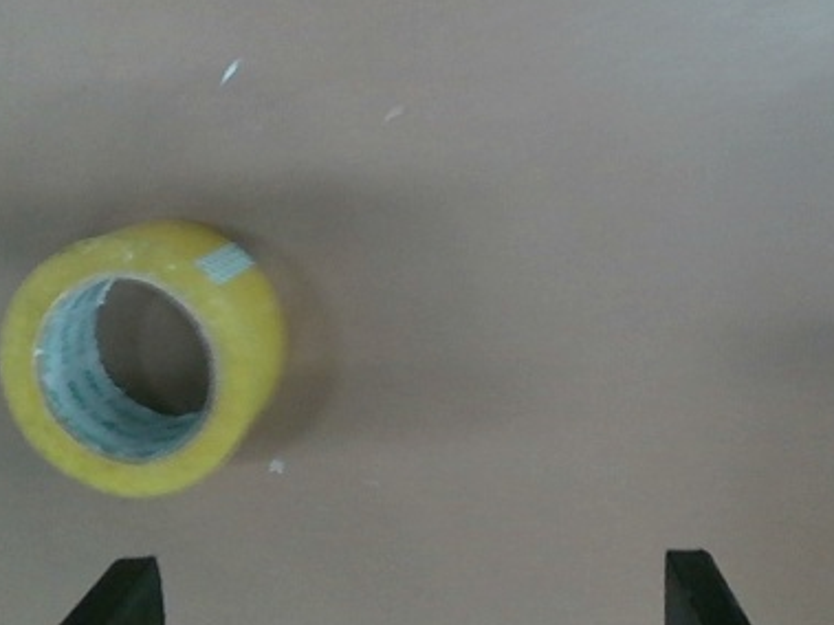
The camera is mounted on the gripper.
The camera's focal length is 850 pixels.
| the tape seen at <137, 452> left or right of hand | Left |
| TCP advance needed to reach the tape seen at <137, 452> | 18.0 centimeters |
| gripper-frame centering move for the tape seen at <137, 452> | Left 12.4 centimeters, down 4.0 centimeters |
